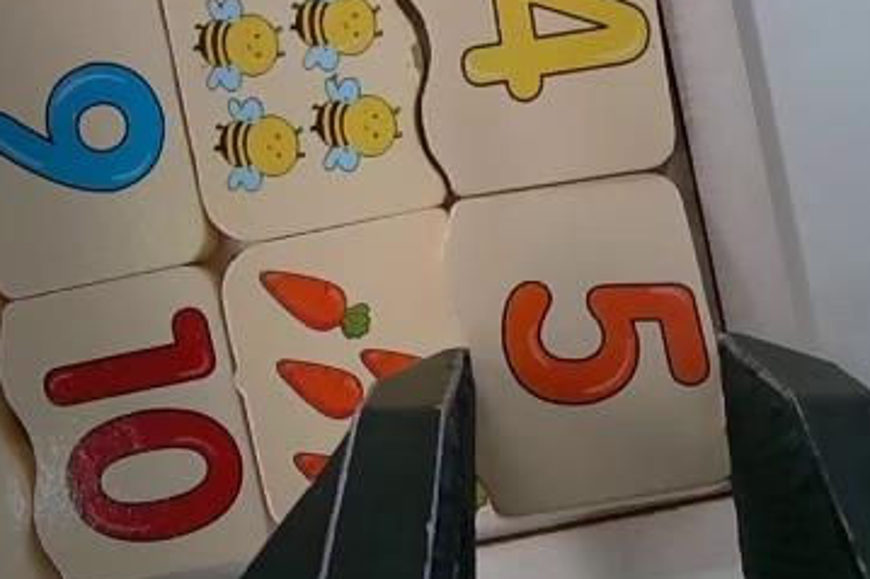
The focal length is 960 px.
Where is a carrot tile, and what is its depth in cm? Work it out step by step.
Location: (333, 357)
Edges: (237, 388), (463, 341)
Apparent size = √((463 − 237)² + (388 − 341)²) = 231 px
True size ≈ 2.7 cm
Distance = focal length × true size ÷ apparent size = 960 × 2.7 ÷ 231 = 11.2 cm
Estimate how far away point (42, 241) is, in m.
0.110
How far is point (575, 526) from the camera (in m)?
0.112
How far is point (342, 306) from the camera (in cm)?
10.9
